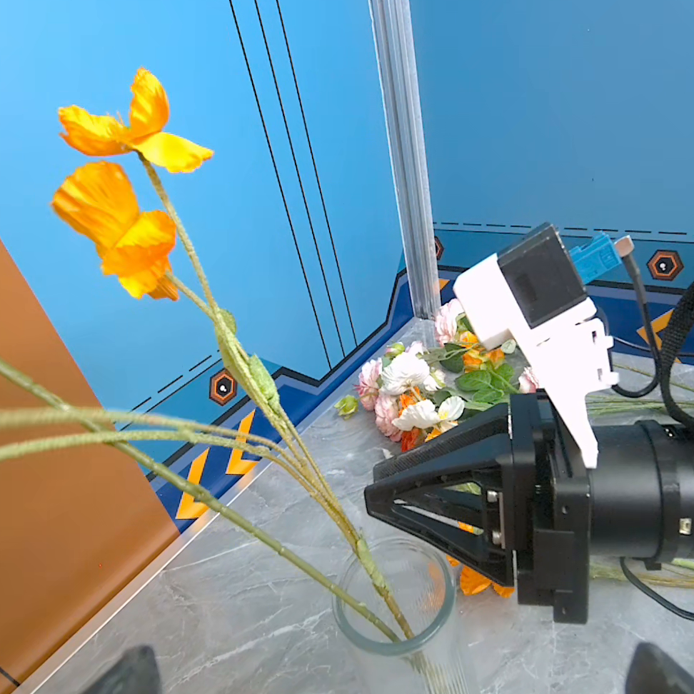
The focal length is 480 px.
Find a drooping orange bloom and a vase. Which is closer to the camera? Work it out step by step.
Drooping orange bloom: at (95, 196), depth ≈ 20.5 cm
Vase: at (419, 687), depth ≈ 25.8 cm
Compare the depths: 20.5 < 25.8
Closer to the camera: drooping orange bloom
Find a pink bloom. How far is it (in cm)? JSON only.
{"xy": [366, 383], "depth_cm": 68.8}
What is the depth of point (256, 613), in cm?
49.1
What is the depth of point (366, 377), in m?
0.693
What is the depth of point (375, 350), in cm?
89.1
